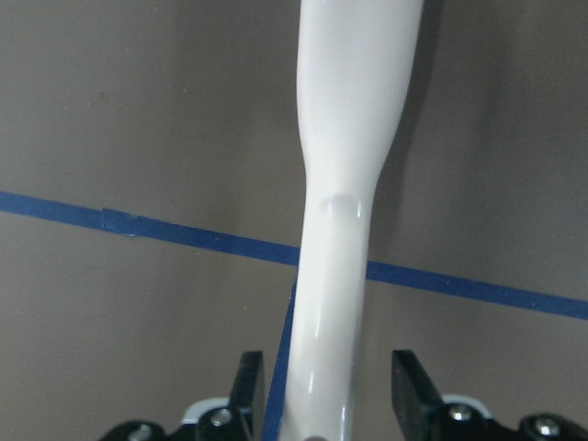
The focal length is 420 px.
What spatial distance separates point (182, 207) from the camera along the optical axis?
7.88 inches

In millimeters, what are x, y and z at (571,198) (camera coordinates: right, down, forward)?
(130, -9, 201)

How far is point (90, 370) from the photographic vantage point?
222mm

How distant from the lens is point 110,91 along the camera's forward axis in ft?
0.612

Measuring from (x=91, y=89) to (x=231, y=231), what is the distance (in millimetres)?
88

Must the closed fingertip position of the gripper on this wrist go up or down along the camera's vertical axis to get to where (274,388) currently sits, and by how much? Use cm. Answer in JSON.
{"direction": "down", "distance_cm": 3.0}

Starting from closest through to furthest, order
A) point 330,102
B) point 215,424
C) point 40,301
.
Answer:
point 215,424, point 330,102, point 40,301

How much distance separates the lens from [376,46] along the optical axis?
0.132 metres

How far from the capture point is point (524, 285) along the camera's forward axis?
8.36 inches

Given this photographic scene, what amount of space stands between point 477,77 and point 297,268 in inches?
4.70

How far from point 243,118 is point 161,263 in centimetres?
8.1

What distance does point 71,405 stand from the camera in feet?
0.745

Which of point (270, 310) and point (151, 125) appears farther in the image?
point (270, 310)

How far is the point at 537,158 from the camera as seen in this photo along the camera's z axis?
0.644 feet

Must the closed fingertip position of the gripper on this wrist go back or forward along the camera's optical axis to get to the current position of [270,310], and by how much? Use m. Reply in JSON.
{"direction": "forward", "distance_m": 0.054}

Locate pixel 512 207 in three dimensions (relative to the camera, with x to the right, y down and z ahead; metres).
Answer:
(0.101, -0.005, 0.202)

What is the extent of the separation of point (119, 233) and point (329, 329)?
0.118m

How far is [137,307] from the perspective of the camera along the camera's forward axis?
0.699 ft

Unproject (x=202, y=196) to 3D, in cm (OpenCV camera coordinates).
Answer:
(-4.5, -1.0, 19.9)

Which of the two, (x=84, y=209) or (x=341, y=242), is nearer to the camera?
(x=341, y=242)

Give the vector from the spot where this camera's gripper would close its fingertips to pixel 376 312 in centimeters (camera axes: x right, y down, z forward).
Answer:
(2.8, -1.2, 5.5)

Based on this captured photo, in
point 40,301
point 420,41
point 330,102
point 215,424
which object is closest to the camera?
point 215,424

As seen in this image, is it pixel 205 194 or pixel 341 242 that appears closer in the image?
pixel 341 242

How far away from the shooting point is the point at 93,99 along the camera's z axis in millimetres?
187

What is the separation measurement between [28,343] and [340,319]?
0.174 m

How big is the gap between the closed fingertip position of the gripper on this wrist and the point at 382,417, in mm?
93

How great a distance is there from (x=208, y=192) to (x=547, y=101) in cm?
15.9
